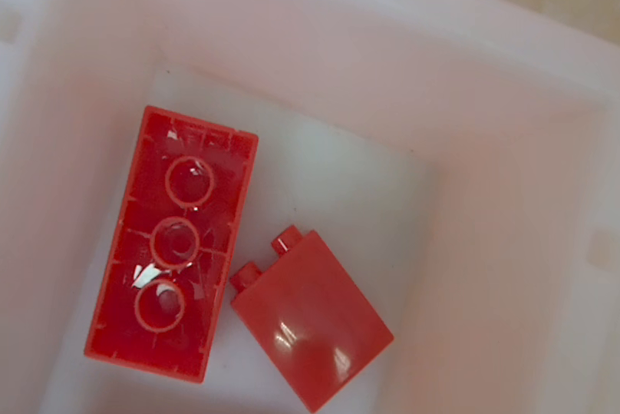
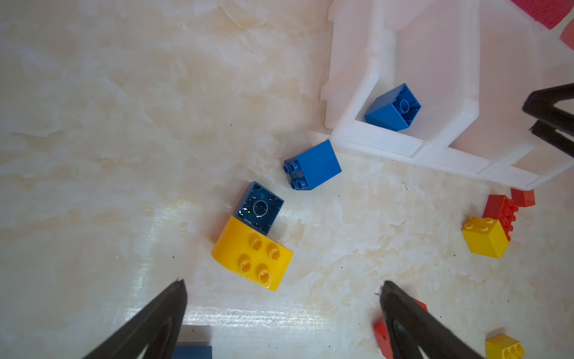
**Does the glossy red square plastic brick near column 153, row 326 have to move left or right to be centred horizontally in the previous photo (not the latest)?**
right

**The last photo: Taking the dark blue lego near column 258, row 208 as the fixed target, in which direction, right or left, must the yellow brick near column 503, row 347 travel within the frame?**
left

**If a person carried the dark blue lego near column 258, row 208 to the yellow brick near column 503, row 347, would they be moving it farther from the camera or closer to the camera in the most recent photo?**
farther

